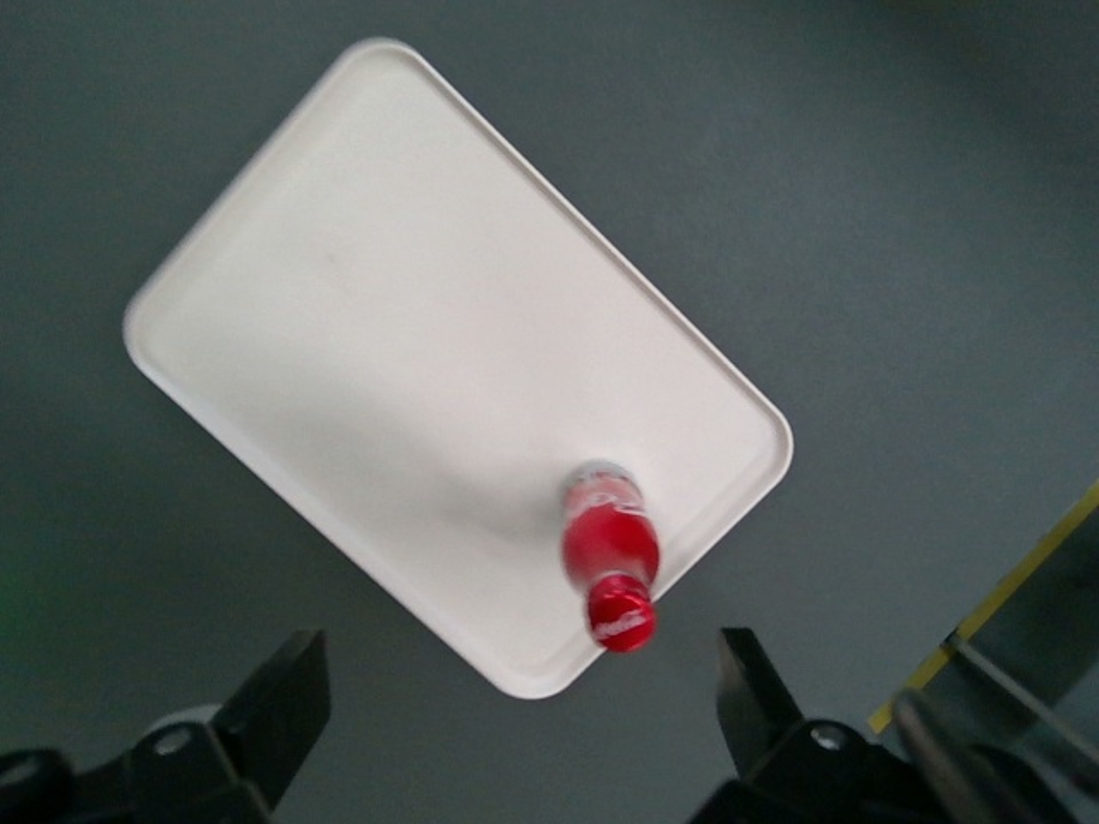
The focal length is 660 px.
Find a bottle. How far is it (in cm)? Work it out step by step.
Pixel: (608, 545)
Edge pixels: (564, 556), (658, 556)
Apparent size = 658 - 564 = 94 px
Physical size ≈ 4.4 cm
Distance = focal length × physical size / apparent size = 660 × 4.4 / 94 = 30.9 cm
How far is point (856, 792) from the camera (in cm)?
8.4
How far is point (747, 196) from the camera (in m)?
0.404
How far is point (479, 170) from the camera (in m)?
0.398
